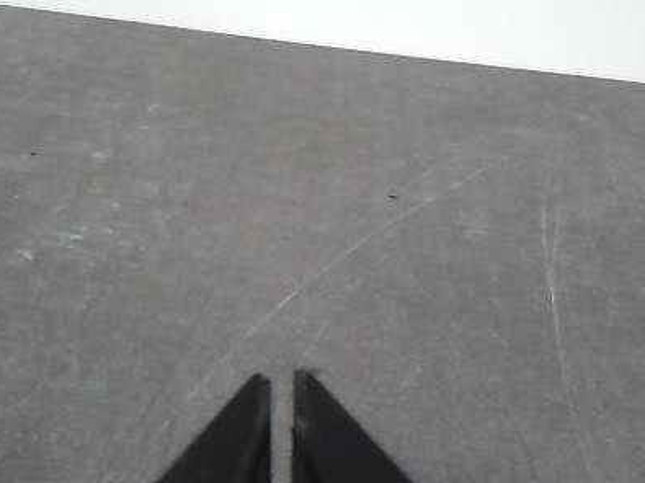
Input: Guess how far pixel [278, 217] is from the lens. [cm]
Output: 42.8
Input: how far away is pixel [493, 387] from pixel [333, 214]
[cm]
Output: 15.0
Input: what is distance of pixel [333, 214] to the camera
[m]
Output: 0.439
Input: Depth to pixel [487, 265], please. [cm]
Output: 41.7
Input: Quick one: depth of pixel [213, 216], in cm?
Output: 41.9
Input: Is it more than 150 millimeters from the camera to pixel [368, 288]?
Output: Yes
